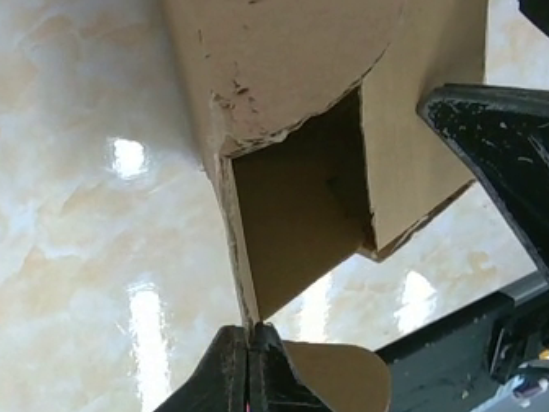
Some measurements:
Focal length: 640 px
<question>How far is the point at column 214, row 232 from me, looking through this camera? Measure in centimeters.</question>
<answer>About 31.9 centimeters from the camera.</answer>
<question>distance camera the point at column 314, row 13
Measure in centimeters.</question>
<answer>Looks like 13.6 centimeters.</answer>
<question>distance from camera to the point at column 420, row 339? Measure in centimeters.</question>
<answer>The point at column 420, row 339 sits about 48.6 centimeters away.</answer>
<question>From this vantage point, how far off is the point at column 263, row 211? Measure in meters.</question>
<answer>0.221 meters.</answer>
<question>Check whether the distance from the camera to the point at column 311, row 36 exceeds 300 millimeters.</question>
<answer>no</answer>
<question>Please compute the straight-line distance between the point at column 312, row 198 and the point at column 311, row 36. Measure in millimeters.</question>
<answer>110 millimeters or so.</answer>
